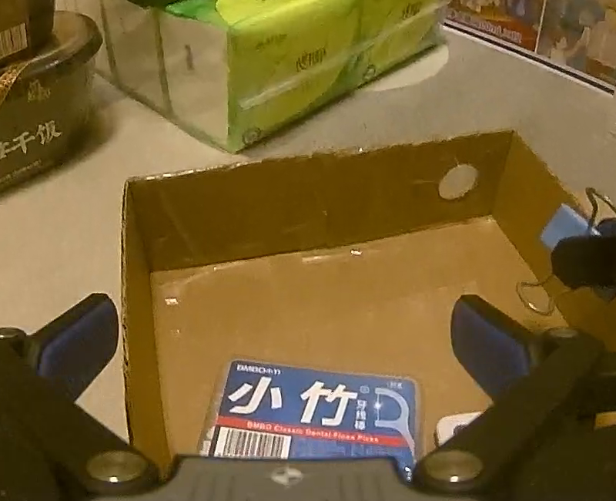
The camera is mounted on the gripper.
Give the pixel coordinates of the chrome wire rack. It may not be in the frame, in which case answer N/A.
N/A
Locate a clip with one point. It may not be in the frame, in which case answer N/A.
[567, 229]
